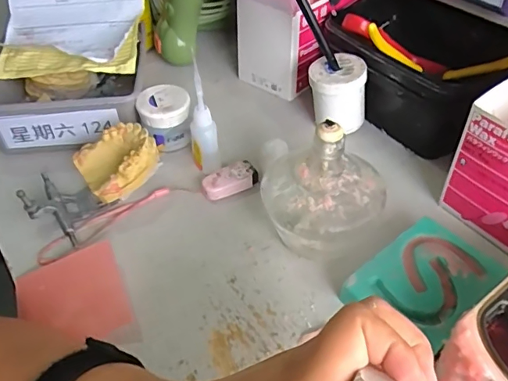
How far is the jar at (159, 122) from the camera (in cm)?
45.6
